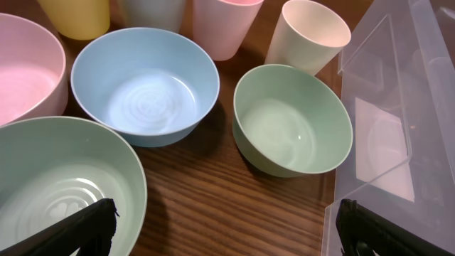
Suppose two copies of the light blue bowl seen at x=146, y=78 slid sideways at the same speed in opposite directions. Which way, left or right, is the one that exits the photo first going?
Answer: left
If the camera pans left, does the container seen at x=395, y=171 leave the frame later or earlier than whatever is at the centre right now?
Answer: earlier
